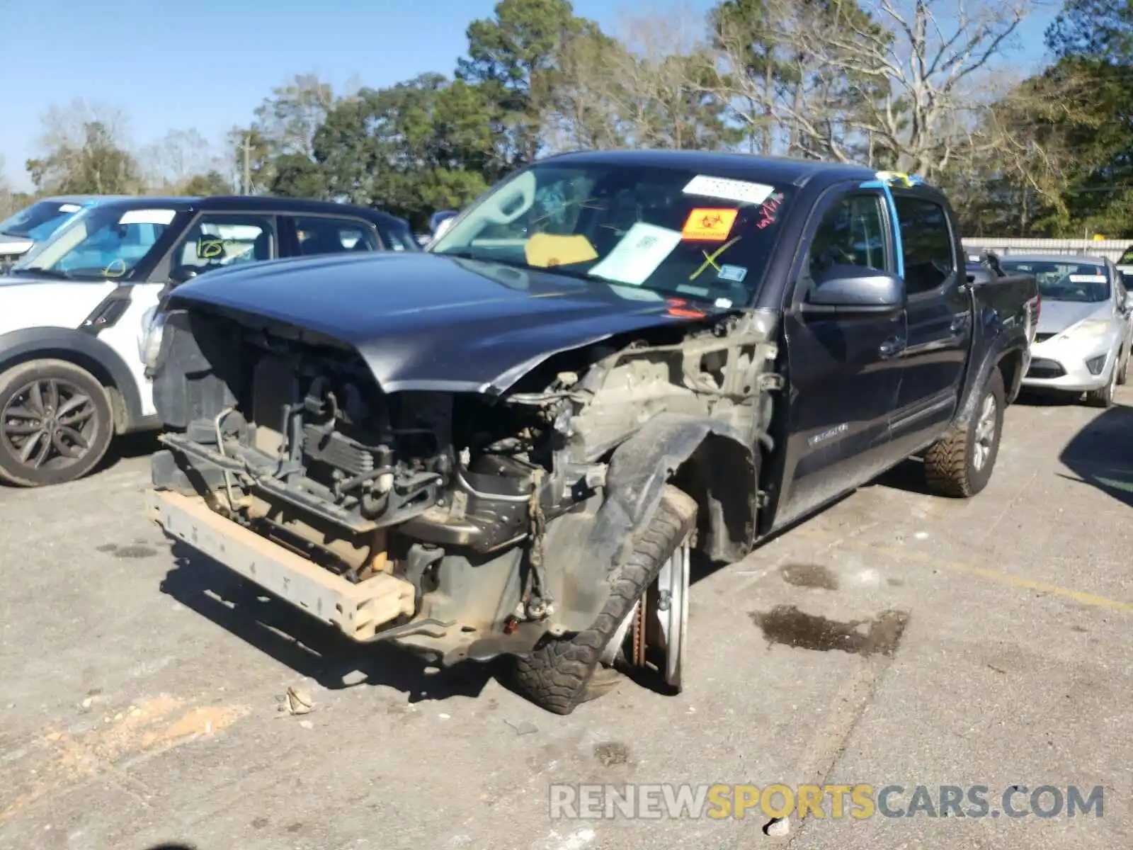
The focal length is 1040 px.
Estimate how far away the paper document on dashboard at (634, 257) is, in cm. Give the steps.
Endpoints: (587, 273), (680, 233)
True size ≈ 41.9 cm
Size in the image = √((680 − 587)² + (273 − 233)²) = 101 px
Depth = focal length × true size ÷ size in the image = 1040 × 41.9 ÷ 101 = 431.4 cm
